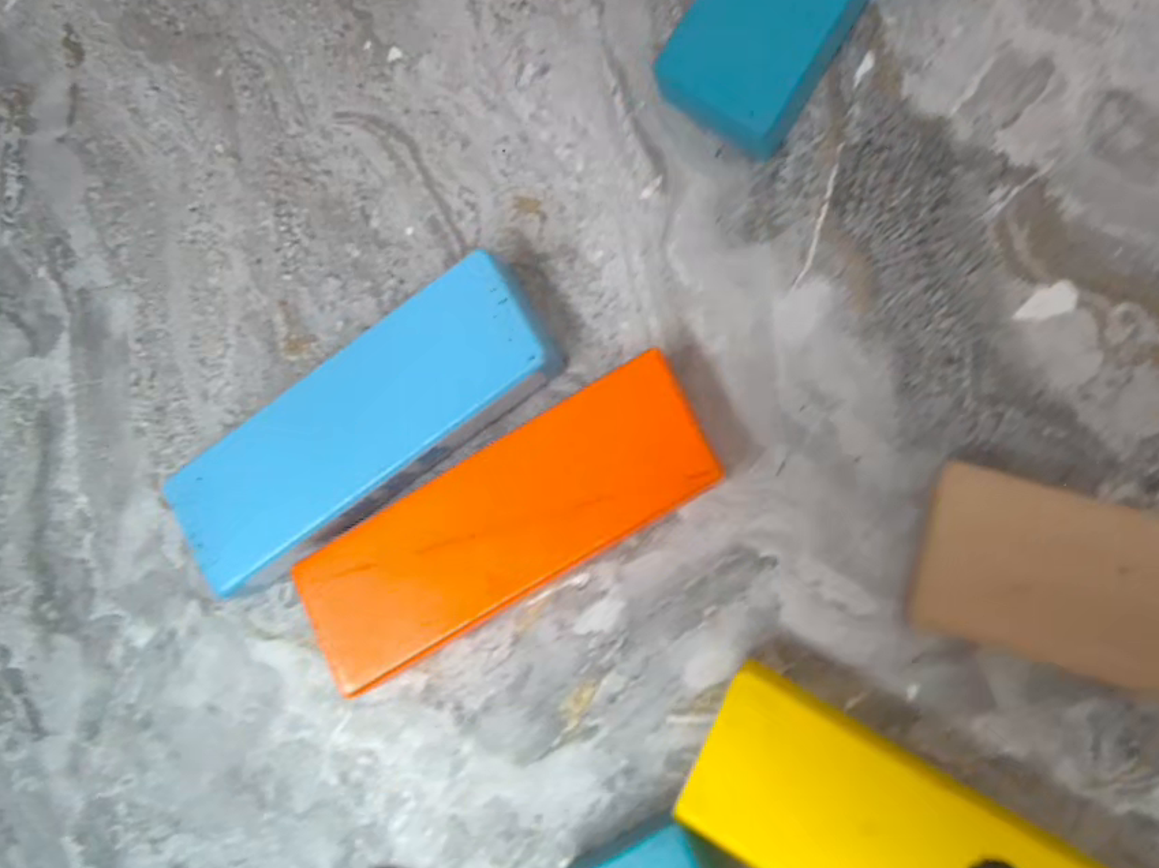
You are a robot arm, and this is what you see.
1. How far should the jaws open to grab the bright orange block at column 606, row 464? Report lengths in centimetres.
2.9 centimeters.
2. What is the true length of the bright orange block at column 606, row 464, not its size in pixels? Report lengths in centimetres.
8.9 centimeters.
